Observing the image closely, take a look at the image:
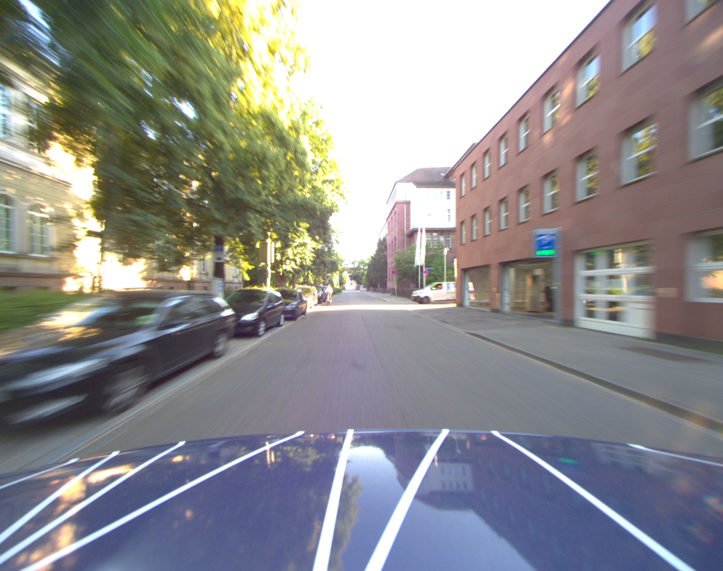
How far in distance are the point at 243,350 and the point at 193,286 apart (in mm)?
30015

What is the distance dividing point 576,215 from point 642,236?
2264 mm

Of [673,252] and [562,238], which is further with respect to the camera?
[562,238]

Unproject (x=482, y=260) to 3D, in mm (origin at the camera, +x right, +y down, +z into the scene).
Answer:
(6493, -1319, 15468)

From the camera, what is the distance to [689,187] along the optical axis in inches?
251

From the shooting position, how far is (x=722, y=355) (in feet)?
19.0

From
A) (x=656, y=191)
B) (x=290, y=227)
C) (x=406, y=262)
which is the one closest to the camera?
(x=656, y=191)

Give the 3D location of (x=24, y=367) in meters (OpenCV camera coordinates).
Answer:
(-3.51, 0.85, 2.76)

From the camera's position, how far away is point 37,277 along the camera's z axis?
1593cm

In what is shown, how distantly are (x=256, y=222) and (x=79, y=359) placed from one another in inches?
375

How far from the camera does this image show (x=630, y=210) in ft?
25.0

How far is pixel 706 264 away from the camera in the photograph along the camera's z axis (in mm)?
6419

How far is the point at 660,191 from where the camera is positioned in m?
6.92

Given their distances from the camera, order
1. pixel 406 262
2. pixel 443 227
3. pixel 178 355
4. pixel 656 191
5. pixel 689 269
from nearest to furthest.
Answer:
pixel 178 355, pixel 689 269, pixel 656 191, pixel 406 262, pixel 443 227

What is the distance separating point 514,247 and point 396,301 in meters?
16.3

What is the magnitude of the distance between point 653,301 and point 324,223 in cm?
1194

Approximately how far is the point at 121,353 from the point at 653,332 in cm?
1066

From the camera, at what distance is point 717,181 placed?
5893 mm

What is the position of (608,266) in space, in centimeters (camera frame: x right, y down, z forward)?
(823, -62, 977)

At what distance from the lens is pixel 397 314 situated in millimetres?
16736

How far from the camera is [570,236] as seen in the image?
9.52m

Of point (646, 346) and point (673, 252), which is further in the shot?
point (646, 346)
